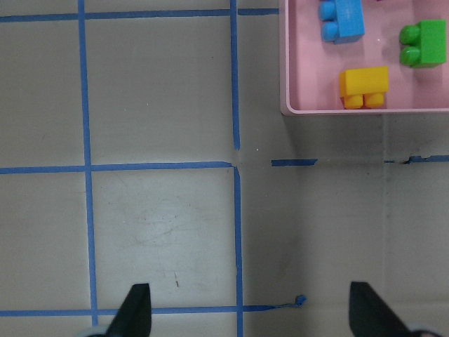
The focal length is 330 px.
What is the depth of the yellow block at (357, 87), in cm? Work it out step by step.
True span ≈ 6.9 cm
Opposite edges: (339, 89), (388, 86)
Apparent span = sqrt((388 - 339)^2 + (89 - 86)^2) = 49 px
Distance from the camera = focal length * true span / apparent span = 330 * 6.9 / 49 = 46.5 cm
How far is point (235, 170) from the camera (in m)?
0.523
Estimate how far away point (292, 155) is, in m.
0.522
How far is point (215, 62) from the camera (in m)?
0.514
